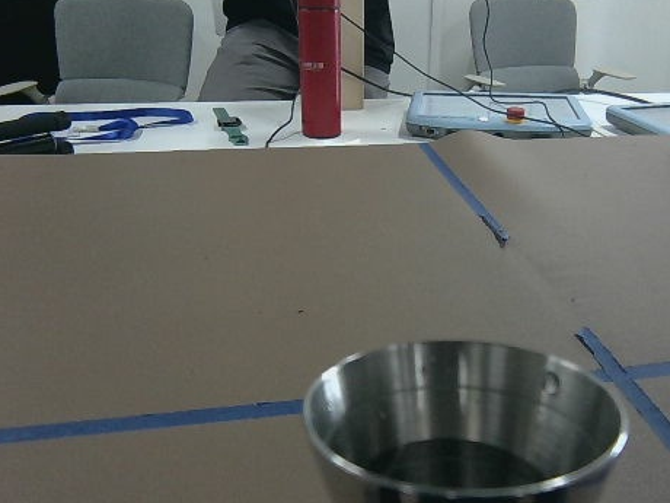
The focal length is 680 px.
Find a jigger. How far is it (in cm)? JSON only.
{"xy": [468, 455], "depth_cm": 15.5}
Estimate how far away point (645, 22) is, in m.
2.699
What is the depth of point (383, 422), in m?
0.157
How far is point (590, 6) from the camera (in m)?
2.626
